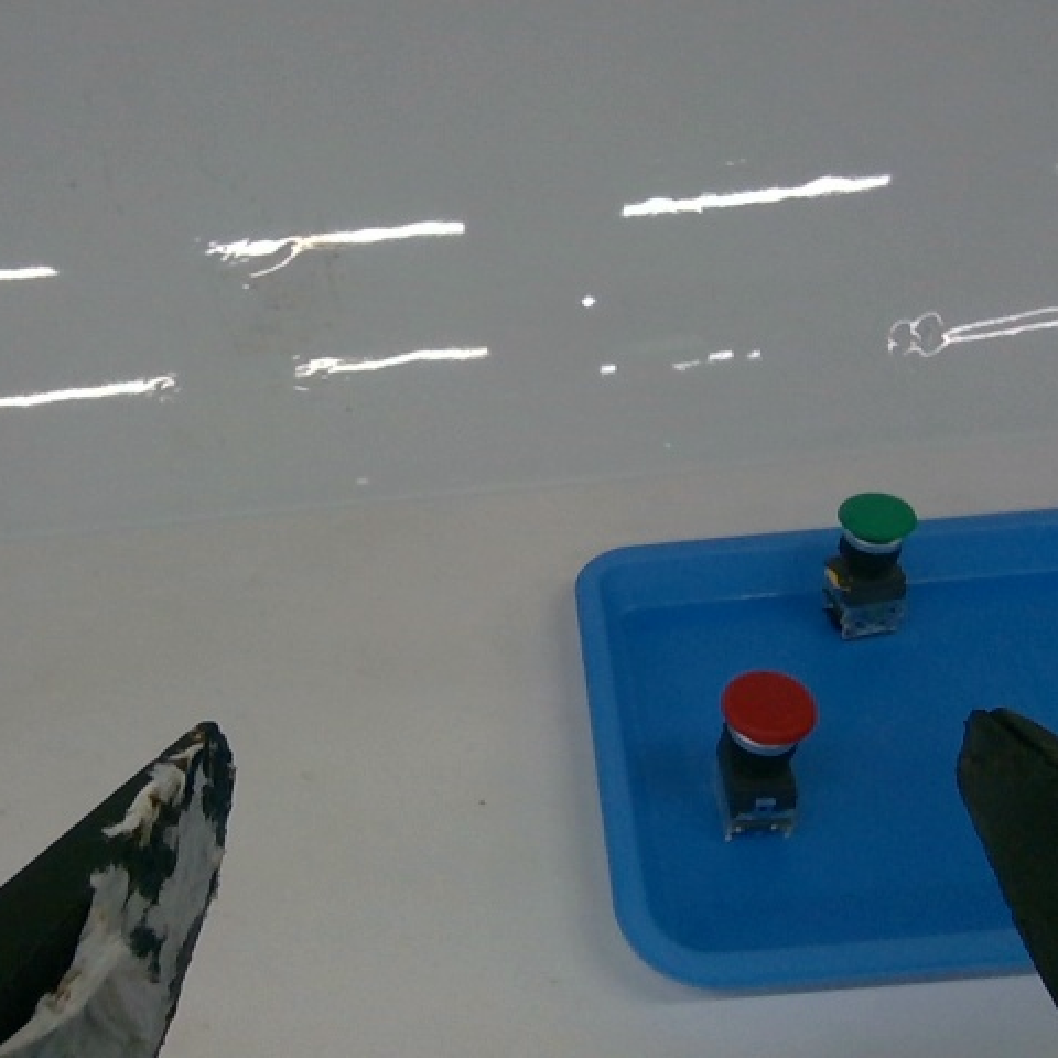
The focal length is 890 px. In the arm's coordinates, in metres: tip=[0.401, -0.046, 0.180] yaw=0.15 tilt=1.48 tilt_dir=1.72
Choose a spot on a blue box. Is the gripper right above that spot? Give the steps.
Blue box: pixel (682, 862)
Going straight down, the gripper lands: below the picture
Error right in the picture ≈ 0.042 m
Error up in the picture ≈ 0.167 m
Picture right, in the arm's axes = (cos(yaw), sin(yaw)) = (cos(0.15), sin(0.15)) = (0.989, 0.149)
Picture up, in the arm's axes = (-sin(yaw), cos(yaw)) = (-0.149, 0.989)
Move = error right × picture right + error up × picture up = 0.042 × (0.989, 0.149) + 0.167 × (-0.149, 0.989) = (0.017, 0.171) m
New position = tip + move = (0.401, -0.046) + (0.017, 0.171) = (0.418, 0.125) m
Length of the move = √(0.017² + 0.171²) = 0.172 m
Lined up (within 0.02 m)? 0.172 ≥ 0.02, so no
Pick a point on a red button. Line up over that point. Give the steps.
Red button: pixel (768, 752)
Going straight down, the gripper lands: below the picture
Error right in the picture ≈ 0.076 m
Error up in the picture ≈ 0.173 m
Picture right, in the arm's axes = (cos(yaw), sin(yaw)) = (cos(0.15), sin(0.15)) = (0.989, 0.149)
Picture up, in the arm's axes = (-sin(yaw), cos(yaw)) = (-0.149, 0.989)
Move = error right × picture right + error up × picture up = 0.076 × (0.989, 0.149) + 0.173 × (-0.149, 0.989) = (0.049, 0.182) m
New position = tip + move = (0.401, -0.046) + (0.049, 0.182) = (0.450, 0.136) m
Length of the move = √(0.049² + 0.182²) = 0.188 m
Lined up before the move (within 0.02 m)? 0.188 ≥ 0.02, so no
